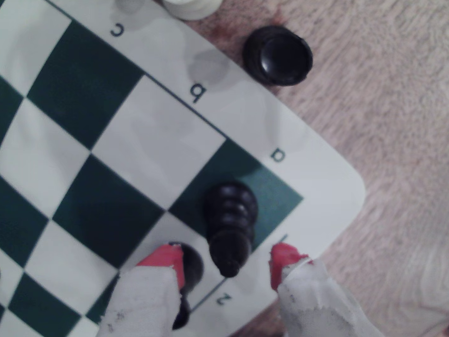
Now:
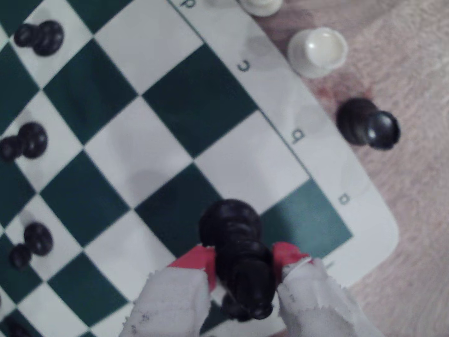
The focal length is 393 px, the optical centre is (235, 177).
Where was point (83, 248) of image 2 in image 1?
[23, 268]
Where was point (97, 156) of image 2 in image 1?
[6, 173]
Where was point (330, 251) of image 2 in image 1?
[280, 221]
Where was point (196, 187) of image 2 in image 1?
[102, 179]
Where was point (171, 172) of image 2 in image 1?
[74, 169]
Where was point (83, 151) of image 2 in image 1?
out of view
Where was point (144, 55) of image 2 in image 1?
[20, 54]
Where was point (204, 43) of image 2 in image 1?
[72, 20]
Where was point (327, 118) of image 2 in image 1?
[230, 61]
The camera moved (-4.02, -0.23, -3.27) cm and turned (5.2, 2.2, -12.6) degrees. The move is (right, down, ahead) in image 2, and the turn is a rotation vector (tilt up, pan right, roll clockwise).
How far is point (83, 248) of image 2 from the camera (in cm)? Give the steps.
Match in image 1: (23, 268)
Lens distortion: too large to triangulate
Estimated depth ≈ 18.3 cm
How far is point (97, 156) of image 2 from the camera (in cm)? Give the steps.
Match in image 1: (6, 173)
Lens distortion: too large to triangulate
Estimated depth ≈ 17.2 cm
